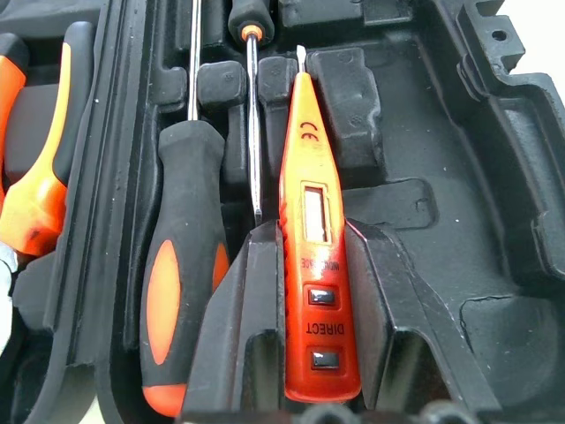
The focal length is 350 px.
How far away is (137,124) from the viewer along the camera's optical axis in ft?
0.386

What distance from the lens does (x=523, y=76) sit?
11.2cm

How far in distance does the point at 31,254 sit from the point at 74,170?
0.030 m

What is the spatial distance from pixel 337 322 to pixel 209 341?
32 millimetres

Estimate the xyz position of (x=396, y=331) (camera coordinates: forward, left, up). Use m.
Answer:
(0.058, -0.019, -0.020)

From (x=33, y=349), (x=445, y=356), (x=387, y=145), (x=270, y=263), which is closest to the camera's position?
(x=445, y=356)

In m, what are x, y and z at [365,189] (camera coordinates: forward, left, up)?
(0.124, -0.029, 0.008)

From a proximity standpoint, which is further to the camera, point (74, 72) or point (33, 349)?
point (74, 72)

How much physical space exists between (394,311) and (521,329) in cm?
6.6

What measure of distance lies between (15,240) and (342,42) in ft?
0.470

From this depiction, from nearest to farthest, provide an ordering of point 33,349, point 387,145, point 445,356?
point 445,356 < point 33,349 < point 387,145

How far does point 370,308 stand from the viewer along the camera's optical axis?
0.225 feet

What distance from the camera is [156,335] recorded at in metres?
0.088

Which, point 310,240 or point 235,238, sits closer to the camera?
point 310,240

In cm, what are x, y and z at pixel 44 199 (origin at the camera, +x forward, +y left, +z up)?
(11.1, 7.7, 0.4)

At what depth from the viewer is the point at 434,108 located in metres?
0.134

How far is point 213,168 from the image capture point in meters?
0.112

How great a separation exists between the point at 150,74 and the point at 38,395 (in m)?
0.110

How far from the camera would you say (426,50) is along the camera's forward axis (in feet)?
0.467

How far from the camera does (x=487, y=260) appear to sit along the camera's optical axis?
111mm

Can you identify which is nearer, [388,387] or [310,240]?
[388,387]

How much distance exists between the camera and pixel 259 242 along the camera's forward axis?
84 mm

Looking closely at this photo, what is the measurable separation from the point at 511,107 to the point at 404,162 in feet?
0.123
